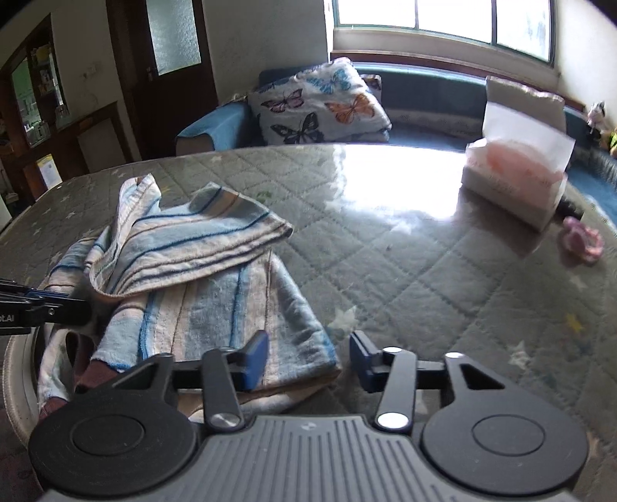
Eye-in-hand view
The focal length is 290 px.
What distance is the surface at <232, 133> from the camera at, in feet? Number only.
4.0
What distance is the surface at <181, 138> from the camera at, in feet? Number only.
3.5
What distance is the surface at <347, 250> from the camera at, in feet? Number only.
0.8
